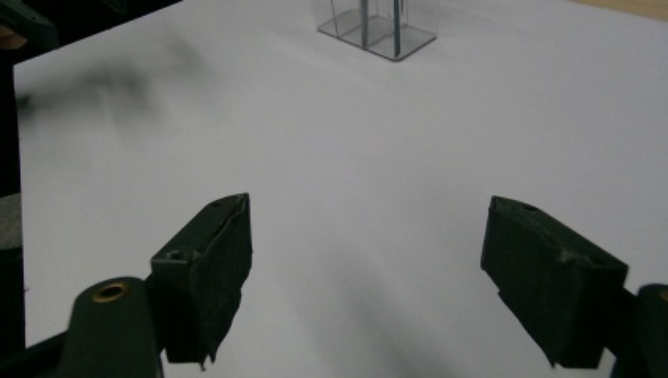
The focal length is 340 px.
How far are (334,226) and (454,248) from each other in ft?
0.225

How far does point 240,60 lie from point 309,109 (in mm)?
136

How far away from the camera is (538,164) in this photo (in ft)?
0.685

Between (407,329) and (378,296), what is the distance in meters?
0.021

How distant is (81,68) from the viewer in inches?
16.81

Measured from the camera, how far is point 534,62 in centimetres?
27.7

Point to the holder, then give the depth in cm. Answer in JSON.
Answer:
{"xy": [378, 25], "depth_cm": 31.3}

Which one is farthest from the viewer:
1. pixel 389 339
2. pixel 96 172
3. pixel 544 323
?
pixel 96 172

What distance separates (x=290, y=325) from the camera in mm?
172

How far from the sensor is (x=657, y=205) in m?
0.180

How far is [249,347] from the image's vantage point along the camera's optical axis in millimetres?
169

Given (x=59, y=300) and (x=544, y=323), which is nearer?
(x=544, y=323)

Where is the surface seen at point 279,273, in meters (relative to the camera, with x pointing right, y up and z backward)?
(-0.030, -0.047, -0.192)

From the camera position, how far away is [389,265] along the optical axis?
0.183 metres

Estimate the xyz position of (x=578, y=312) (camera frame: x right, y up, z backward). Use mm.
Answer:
(48, -24, -66)

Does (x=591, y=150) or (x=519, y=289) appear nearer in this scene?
(x=519, y=289)

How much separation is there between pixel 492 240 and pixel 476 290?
3.39 inches

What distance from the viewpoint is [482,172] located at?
0.694 feet
